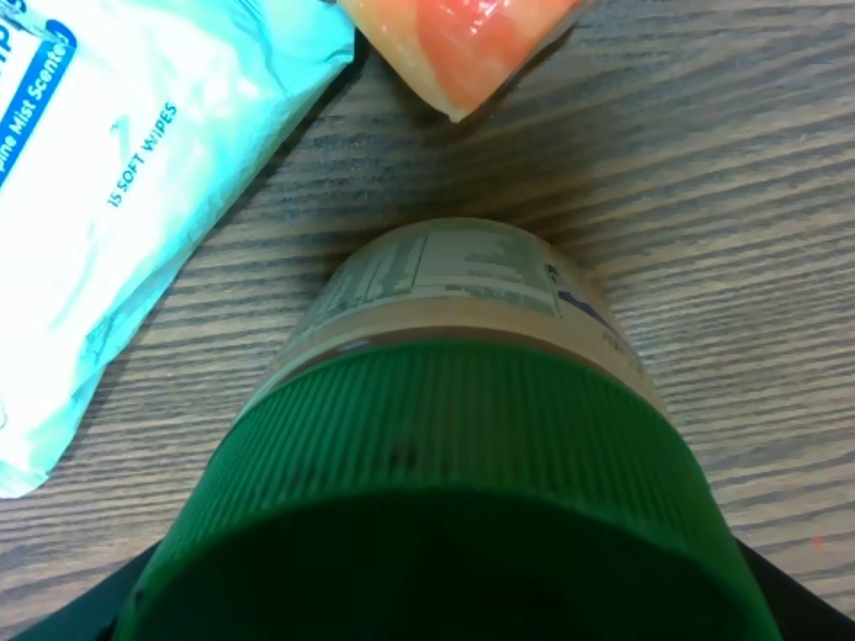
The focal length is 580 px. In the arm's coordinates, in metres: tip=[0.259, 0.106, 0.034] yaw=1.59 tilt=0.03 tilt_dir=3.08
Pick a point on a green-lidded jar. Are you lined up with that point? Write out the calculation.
Green-lidded jar: pixel (455, 492)
Where the gripper would land: (460, 390)
Error right in the picture ~ 0.000 m
Error up in the picture ~ 0.037 m (as if seen from straight overhead; perspective puts the point's pixel below the landing spot)
Picture right, in the arm's axes = (cos(yaw), sin(yaw)) = (cos(1.59), sin(1.59)) = (-0.019, 1.000)
Picture up, in the arm's axes = (-sin(yaw), cos(yaw)) = (-1.000, -0.019)
Move = error right * picture right + error up * picture up = 0.000 * (-0.019, 1.000) + 0.037 * (-1.000, -0.019) = (-0.037, -0.001) m
Target = tip + move = (0.259, 0.106) + (-0.037, -0.001) = (0.222, 0.105) m
Distance to move = sqrt((-0.037)**2 + (-0.001)**2) = 0.037 m
Lined up (within 0.02 m)? 0.037 >= 0.02, so no
